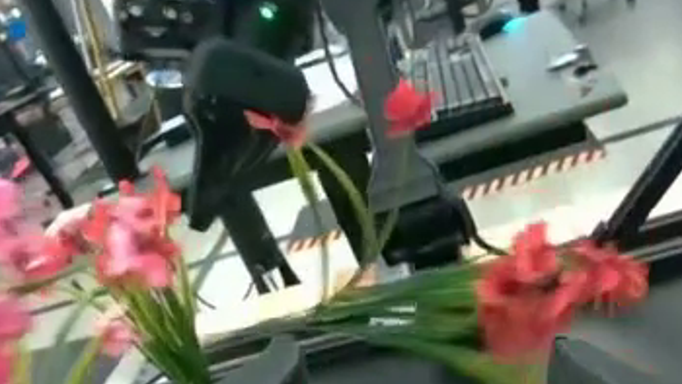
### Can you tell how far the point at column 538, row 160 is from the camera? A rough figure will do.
About 86 centimeters.

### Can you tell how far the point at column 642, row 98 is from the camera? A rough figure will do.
About 278 centimeters.

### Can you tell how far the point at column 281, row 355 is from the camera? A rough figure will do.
About 9 centimeters.

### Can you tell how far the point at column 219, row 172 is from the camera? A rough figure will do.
About 37 centimeters.

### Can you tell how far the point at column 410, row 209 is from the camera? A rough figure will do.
About 58 centimeters.

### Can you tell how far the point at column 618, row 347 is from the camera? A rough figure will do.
About 50 centimeters.

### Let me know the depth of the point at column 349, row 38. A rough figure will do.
Roughly 63 centimeters.

